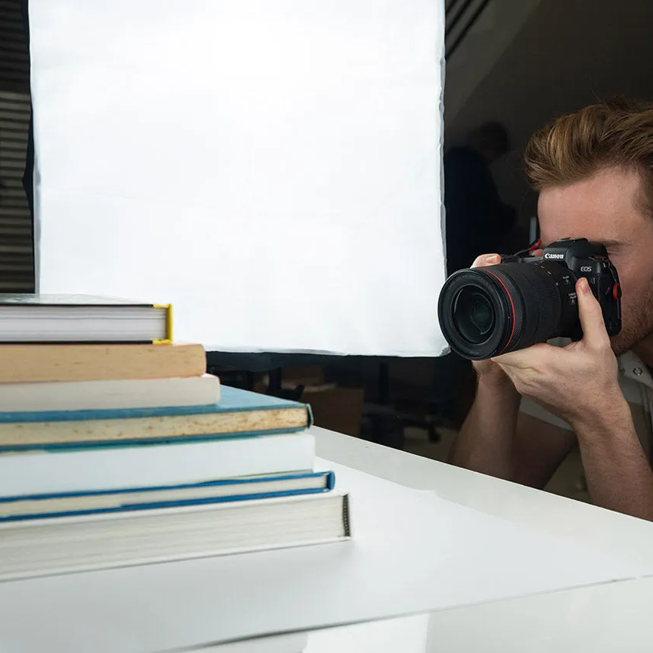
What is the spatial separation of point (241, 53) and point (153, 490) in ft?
3.51

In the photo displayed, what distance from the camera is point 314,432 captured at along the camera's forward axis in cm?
120

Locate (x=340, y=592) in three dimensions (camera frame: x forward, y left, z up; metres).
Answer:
(0.46, -0.01, -0.14)

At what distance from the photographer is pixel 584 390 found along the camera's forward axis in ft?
3.47

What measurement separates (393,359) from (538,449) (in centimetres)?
28

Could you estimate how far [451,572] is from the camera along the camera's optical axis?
0.51 meters

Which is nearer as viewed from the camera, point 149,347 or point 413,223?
point 149,347

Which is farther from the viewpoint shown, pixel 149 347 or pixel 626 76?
pixel 626 76

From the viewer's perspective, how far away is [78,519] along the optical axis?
0.47 m

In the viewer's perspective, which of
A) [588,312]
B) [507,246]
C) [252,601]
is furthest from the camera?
[507,246]

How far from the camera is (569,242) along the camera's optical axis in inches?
42.1

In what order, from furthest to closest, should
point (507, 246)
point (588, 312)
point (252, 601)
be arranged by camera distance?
point (507, 246) → point (588, 312) → point (252, 601)

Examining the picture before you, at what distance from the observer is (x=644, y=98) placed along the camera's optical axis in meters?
1.13

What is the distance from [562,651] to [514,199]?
964 millimetres

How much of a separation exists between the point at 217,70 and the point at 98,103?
201 mm

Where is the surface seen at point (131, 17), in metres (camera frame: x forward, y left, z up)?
(1.35, 0.31, 0.49)

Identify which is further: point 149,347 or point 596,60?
point 596,60

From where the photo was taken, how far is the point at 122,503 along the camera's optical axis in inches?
18.9

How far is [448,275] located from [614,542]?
83cm

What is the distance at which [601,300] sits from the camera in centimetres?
107

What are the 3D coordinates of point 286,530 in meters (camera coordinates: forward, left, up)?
(0.53, 0.02, -0.13)

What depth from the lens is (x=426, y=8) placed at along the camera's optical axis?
138 cm

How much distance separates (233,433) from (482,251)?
91 centimetres
